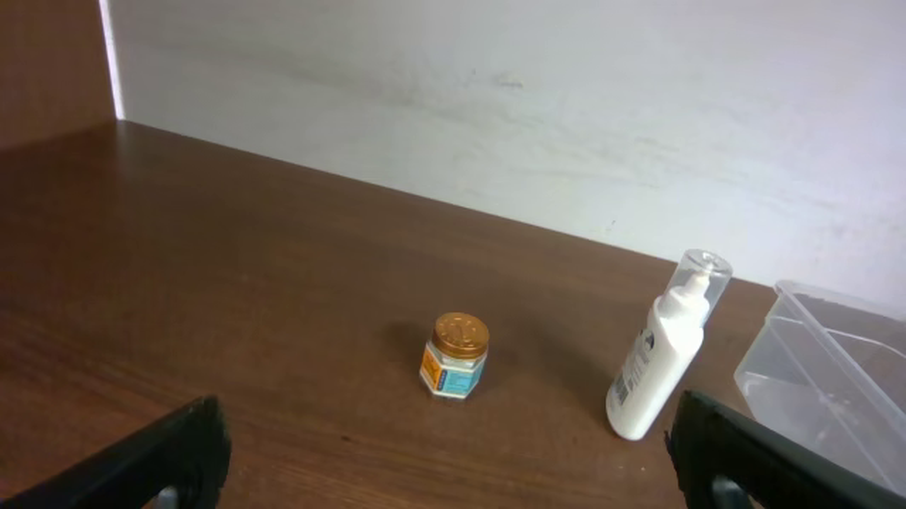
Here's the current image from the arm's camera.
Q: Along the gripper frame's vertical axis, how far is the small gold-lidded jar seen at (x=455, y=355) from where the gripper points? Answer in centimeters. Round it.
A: 12 centimeters down
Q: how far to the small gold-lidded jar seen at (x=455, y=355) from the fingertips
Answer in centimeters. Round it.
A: around 21 centimeters
